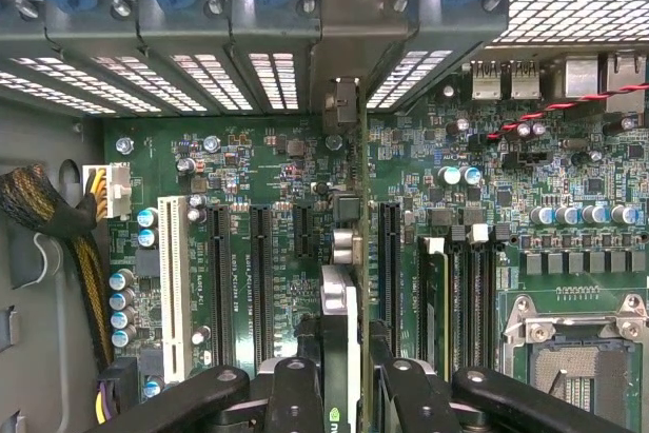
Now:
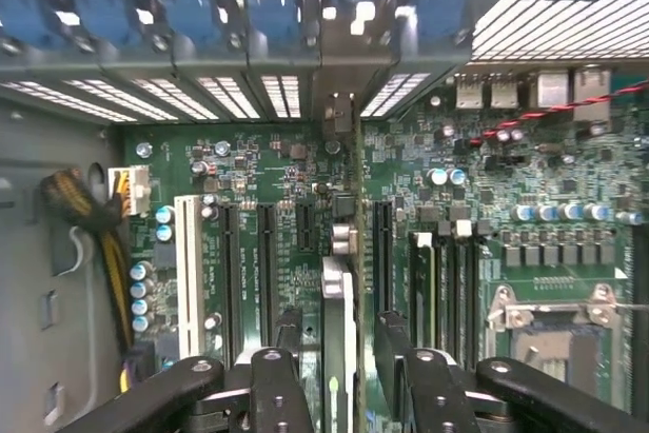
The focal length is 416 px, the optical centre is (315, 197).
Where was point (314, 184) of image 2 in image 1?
[313, 184]
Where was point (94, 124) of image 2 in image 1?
[66, 116]
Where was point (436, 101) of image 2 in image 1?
[449, 92]
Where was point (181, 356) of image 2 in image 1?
[166, 373]
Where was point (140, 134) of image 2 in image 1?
[120, 128]
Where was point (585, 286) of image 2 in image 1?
[612, 296]
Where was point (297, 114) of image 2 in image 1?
[294, 105]
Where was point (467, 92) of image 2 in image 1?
[484, 80]
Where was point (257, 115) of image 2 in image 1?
[249, 106]
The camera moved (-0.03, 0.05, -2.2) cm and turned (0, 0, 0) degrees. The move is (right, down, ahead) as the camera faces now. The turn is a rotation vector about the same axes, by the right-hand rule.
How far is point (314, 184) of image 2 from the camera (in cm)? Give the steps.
In image 1: (313, 184)
Lens distortion: small
Without the rotation = (313, 184) rotated by (0, 0, 0) degrees = (313, 184)
Parallax in x = 313 - 314 = -1 px, too small to triangulate
Depth ≈ 22.3 cm
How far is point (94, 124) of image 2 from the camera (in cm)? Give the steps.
In image 1: (66, 116)
Lens distortion: small
Without the rotation = (66, 116) rotated by (0, 0, 0) degrees = (66, 116)
Parallax in x = 66 - 94 = -28 px
Pixels from centre = 66 - 315 = -249 px
Depth = (focal length × move right - pixels from centre × move ahead) / parallax = (416 × (-0.03) - (-249) × (-2.2)) / (-28) = (-12.48 - 547.8) / (-28) = -560.28 / (-28) = 20.0 cm
